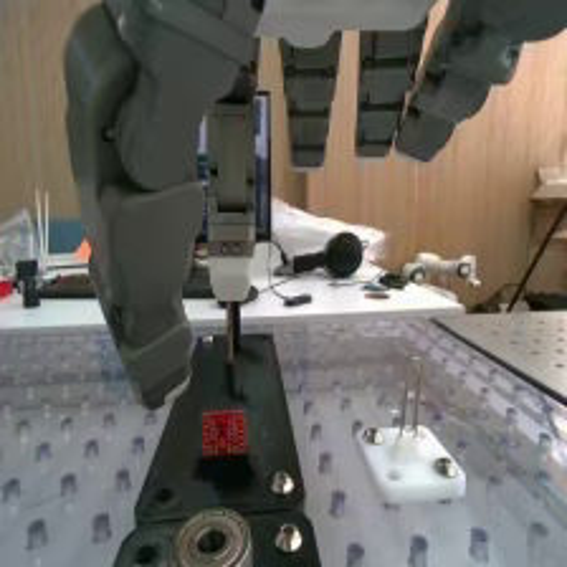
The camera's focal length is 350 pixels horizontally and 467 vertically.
How long would a straight line from the surface at column 484, row 441 to the surface at column 26, row 64 be? Tell me briefly.
=> About 319.0 cm, straight-line.
Estimate how far from the lens the surface at column 11, row 322 is. Tell me briefly.
=> I'd estimate 64.0 cm.
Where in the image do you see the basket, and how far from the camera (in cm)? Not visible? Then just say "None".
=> None
